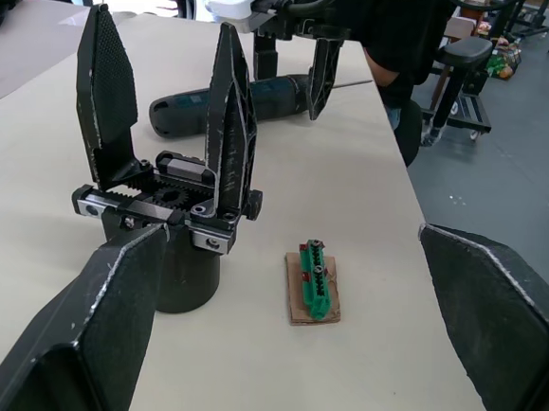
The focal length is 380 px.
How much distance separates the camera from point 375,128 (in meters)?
0.39

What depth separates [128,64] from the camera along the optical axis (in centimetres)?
15.0

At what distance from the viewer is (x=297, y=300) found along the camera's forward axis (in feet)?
0.67

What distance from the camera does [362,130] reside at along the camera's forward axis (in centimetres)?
38.5

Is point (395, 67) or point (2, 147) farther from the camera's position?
point (395, 67)

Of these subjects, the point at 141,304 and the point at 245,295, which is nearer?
the point at 141,304

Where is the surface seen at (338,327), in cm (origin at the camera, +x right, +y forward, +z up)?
(3.4, 19.9, -6.5)

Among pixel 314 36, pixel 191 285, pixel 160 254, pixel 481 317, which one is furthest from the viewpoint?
pixel 314 36

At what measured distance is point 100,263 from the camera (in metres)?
0.07

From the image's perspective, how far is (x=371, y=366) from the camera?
18.3 centimetres

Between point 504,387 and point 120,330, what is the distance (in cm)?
7.2

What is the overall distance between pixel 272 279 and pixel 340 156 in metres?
0.16

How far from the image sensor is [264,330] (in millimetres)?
192

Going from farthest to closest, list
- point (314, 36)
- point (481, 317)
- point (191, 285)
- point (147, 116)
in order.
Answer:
point (147, 116) > point (314, 36) > point (191, 285) > point (481, 317)

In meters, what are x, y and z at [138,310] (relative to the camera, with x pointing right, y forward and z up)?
(-0.029, 0.079, -0.022)

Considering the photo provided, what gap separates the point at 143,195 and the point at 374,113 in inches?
12.59

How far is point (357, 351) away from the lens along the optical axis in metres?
0.19

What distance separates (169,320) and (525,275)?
164 millimetres

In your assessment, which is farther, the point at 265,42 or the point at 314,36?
the point at 265,42

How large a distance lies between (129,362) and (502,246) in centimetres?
7.9

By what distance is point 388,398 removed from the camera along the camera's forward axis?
17.1 cm

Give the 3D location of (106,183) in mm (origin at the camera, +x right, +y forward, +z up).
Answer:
(-75, 164, 10)

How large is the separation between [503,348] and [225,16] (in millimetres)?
263
